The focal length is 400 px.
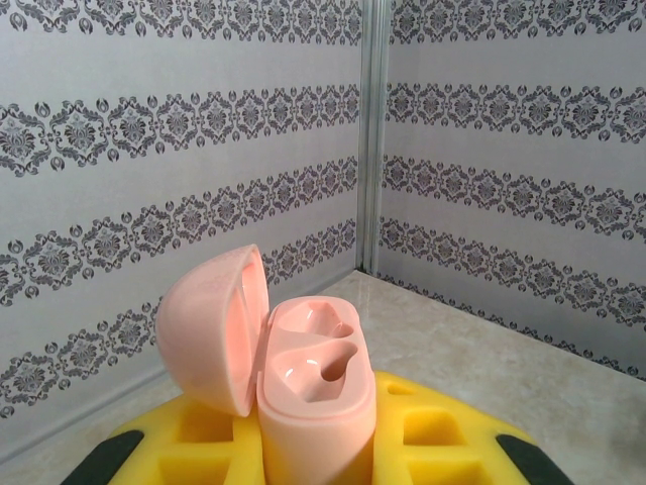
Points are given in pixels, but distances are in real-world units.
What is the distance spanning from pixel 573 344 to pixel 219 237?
60.8 cm

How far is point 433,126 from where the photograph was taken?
71.2 cm

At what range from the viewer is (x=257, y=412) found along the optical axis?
0.231 ft

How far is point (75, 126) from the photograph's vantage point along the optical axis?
43.1 centimetres

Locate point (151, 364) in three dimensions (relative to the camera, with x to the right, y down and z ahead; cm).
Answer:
(-24.2, 17.4, 58.2)

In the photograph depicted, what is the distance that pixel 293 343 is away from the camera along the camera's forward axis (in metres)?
0.081

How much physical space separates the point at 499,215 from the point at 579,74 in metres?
0.236

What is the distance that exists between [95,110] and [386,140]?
522 mm

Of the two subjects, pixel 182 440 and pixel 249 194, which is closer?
pixel 182 440

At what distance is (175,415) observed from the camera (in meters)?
0.070

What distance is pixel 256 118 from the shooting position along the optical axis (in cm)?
60.5

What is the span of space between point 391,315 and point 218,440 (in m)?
0.648

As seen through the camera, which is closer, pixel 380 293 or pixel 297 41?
pixel 297 41

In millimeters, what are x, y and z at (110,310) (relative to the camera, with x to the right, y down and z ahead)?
(-268, 84, 514)

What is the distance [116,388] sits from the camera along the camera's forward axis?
1.795 ft

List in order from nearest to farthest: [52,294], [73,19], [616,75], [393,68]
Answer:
[73,19] < [52,294] < [616,75] < [393,68]

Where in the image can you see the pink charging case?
(316, 399)

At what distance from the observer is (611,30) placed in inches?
19.89
